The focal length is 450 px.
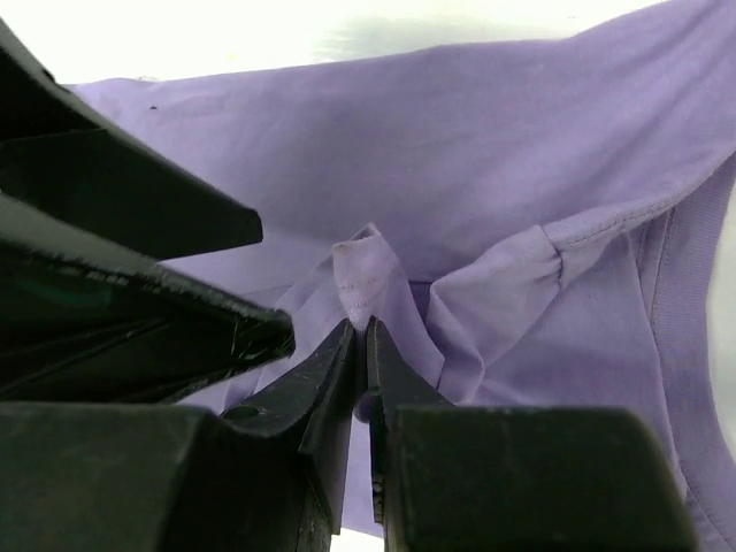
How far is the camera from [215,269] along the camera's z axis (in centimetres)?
23.9

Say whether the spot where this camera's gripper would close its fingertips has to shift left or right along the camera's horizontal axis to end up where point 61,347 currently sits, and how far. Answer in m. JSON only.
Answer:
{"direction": "left", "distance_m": 0.062}

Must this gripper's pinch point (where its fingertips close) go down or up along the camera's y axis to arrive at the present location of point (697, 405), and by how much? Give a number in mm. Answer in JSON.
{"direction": "down", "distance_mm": 33}

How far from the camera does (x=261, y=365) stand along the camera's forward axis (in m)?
0.126

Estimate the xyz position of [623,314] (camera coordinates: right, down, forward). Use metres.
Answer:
(0.098, 0.016, 0.179)

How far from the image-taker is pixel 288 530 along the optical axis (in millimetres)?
64

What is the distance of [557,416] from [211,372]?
0.103 metres

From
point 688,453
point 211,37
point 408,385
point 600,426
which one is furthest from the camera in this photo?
point 211,37

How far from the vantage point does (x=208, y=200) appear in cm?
16.3

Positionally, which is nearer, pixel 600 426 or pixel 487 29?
pixel 600 426

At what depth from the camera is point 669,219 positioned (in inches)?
6.81

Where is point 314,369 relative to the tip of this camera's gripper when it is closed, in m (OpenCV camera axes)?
(-0.008, 0.003, -0.050)

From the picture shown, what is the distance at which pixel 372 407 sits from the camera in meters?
0.080

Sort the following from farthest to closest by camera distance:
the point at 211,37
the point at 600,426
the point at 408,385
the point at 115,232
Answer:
the point at 211,37 → the point at 115,232 → the point at 408,385 → the point at 600,426

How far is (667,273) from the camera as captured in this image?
17.5 centimetres

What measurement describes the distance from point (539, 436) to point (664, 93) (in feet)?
0.599

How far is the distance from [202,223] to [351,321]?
7.2 centimetres

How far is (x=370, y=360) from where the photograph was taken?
0.107 meters

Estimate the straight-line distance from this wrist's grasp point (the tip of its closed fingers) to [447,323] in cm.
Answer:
4.8

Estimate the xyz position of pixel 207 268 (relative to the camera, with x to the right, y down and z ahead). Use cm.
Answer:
(-9.1, -0.3, 24.0)

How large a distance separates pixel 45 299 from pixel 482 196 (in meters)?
0.160

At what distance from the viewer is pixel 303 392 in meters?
0.086

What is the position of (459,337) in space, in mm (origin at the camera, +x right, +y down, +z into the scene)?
(33, 26, 183)

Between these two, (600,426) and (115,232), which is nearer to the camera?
(600,426)

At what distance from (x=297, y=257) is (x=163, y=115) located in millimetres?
110

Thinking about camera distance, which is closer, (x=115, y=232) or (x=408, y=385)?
(x=408, y=385)

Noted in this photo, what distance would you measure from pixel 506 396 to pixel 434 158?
0.109 metres
